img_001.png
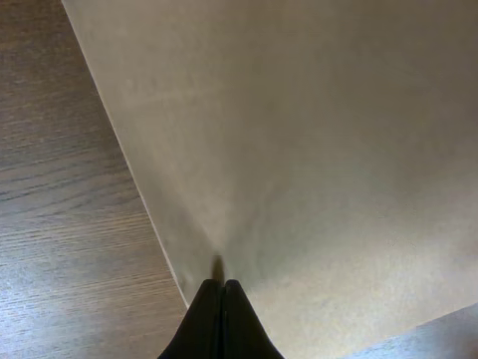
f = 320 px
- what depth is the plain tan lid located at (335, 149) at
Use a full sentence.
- From where the picture was taken, the plain tan lid located at (335, 149) is about 8.4 in away.
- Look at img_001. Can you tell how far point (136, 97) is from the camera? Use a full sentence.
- The z-distance from the camera to point (136, 97) is 7.1 in.
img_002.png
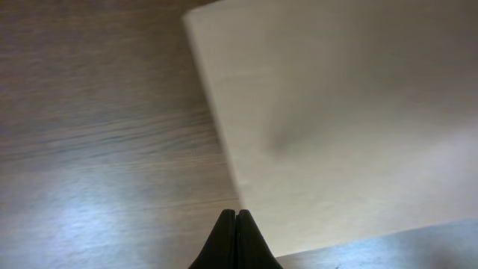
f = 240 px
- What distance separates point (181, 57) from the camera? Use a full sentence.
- The camera sees point (181, 57) at a depth of 7.7 in.
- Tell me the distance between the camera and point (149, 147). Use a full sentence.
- In this image, the depth of point (149, 147) is roughly 8.7 in.
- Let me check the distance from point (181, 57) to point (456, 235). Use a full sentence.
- Between point (181, 57) and point (456, 235), the distance is 14.2 in.
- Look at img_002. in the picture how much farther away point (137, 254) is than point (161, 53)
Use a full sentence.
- Relative to point (161, 53), point (137, 254) is further back by 2.8 in.
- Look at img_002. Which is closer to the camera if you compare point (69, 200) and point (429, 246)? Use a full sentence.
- Of point (69, 200) and point (429, 246), the shallower in depth is point (69, 200).
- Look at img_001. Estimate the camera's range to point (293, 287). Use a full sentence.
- The depth of point (293, 287) is 9.8 in.
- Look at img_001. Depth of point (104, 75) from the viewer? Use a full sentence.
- The distance from the camera to point (104, 75) comes out to 6.9 in.
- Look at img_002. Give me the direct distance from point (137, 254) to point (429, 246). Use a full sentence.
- From point (137, 254) to point (429, 246) it is 13.4 in.
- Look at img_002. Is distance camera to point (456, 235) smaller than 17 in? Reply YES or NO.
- YES
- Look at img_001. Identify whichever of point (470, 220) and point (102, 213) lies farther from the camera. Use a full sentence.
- Of the two, point (470, 220) and point (102, 213), the farther is point (470, 220).
